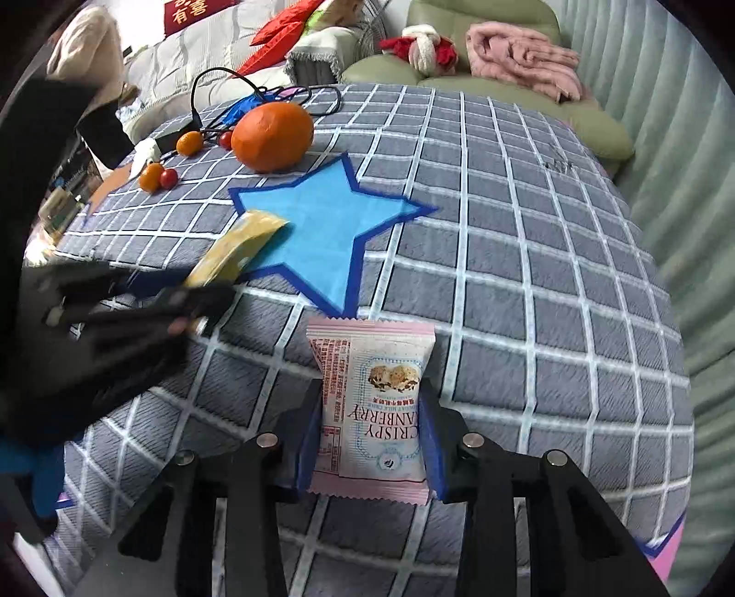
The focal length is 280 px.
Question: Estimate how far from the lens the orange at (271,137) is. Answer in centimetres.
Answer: 18 cm

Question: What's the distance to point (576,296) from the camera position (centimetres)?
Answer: 14 cm

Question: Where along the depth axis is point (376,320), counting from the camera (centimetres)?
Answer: 14 cm

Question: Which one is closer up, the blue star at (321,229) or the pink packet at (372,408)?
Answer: the pink packet

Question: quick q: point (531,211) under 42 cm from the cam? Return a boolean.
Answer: true

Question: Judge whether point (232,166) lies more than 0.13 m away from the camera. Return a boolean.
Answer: true

